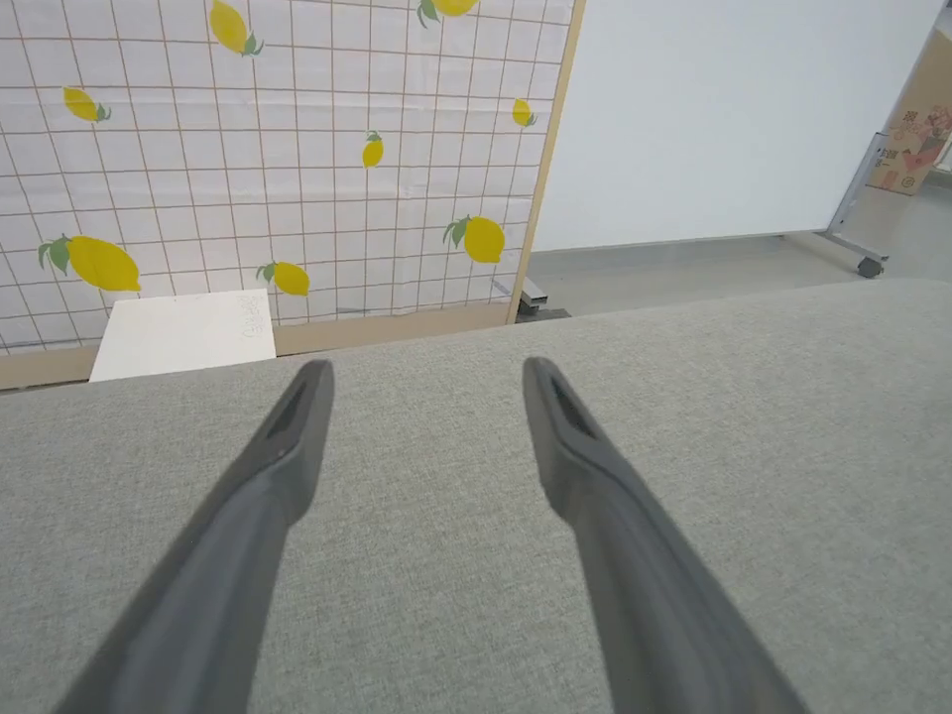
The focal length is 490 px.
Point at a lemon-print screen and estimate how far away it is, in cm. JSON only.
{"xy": [152, 149], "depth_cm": 57.3}
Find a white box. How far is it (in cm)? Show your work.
Location: (185, 331)
Edge pixels: (101, 341), (271, 321)
Size in pixels = sqrt((271 - 101)^2 + (341 - 321)^2) = 171 px
Physical size ≈ 20.7 cm
Distance = focal length * physical size / size in pixels = 490 * 20.7 / 171 = 59.3 cm
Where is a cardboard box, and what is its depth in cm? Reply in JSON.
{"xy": [931, 110], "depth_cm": 163.4}
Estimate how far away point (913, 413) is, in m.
0.279
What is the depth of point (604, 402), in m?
0.261
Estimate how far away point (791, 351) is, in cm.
32.5
